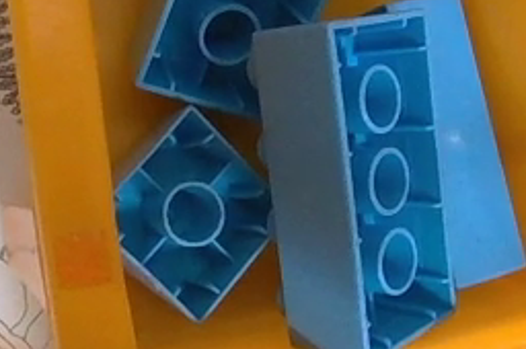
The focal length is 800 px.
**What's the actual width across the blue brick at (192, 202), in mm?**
around 33 mm

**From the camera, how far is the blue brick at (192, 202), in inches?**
around 7 in

